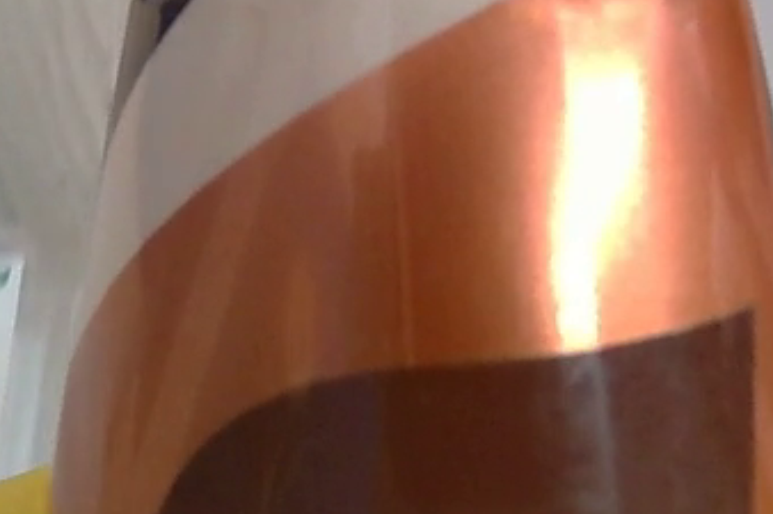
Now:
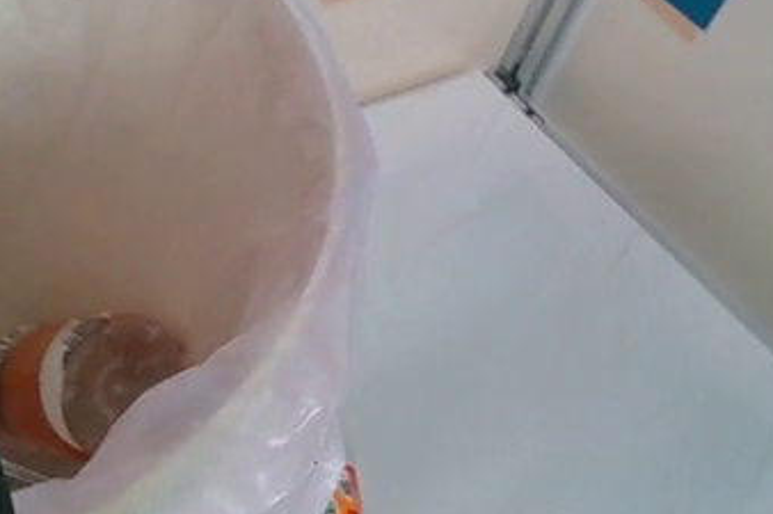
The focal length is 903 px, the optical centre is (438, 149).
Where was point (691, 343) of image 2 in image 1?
out of view
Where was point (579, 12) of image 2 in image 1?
out of view
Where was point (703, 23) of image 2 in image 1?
out of view
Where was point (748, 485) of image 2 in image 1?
out of view
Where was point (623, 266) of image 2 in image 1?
out of view
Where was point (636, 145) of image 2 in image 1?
out of view
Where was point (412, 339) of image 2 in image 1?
out of view
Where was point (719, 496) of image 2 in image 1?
out of view
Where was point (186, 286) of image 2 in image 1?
out of view
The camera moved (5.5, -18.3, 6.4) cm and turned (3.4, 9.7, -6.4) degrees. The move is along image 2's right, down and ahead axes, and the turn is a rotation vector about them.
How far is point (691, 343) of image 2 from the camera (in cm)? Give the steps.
Same point in image 1: out of view, so can't triangulate
Estimated depth ~ 64.5 cm
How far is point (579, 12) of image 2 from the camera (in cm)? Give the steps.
Same point in image 1: out of view, so can't triangulate
Estimated depth ~ 78.4 cm
